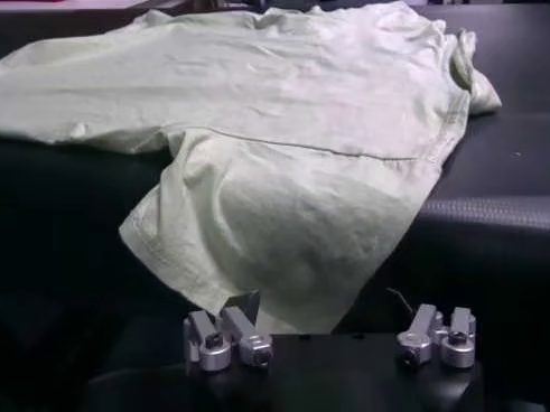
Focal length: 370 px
[request] Please give distance of the surface at (85, 193) from the surface at (8, 75). (in inches) Don't use digits.
[reply] Eleven inches
[request] how much deeper in the frame is the surface at (22, 101) than the surface at (363, 317)
(in inches) Don't use digits.
[reply] Six inches
[request] Distance of the surface at (533, 167) from the lens, in inches? Don't use digits.
[reply] Nine inches
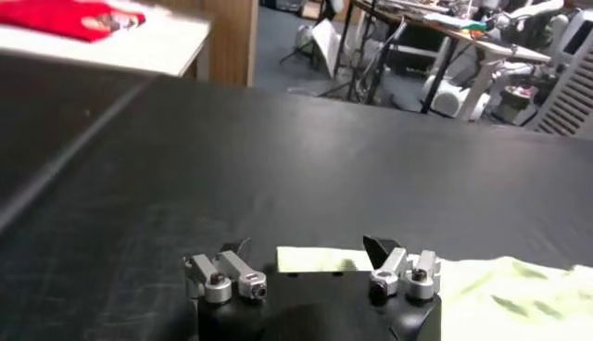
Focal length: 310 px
[request] Please give distance of the surface at (576, 302) from the surface at (471, 157). (in inches) Don't use digits.
[reply] Ten inches
[request] how much deeper in the frame is the surface at (441, 69) than the surface at (440, 199)
(in inches) Don't use digits.
[reply] Seventy-four inches
[request] Distance of the surface at (471, 157) from the lens, in inches? Don't use digits.
[reply] Nineteen inches
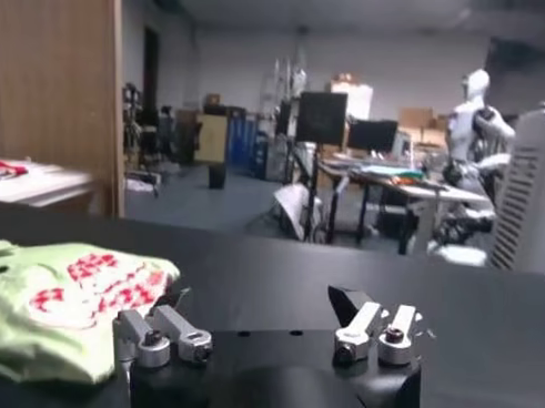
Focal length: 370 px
[request] Please give distance of the surface at (527, 85) from the surface at (204, 326). (in inches) Don't use digits.
[reply] Three hundred fifty-eight inches
[request] how much deeper in the frame is the surface at (407, 230) than the surface at (101, 64)
(in inches) Don't use digits.
[reply] Thirty-eight inches
[request] Distance of the surface at (140, 164) from the lens, in inches? Don't use digits.
[reply] Two hundred twenty-eight inches
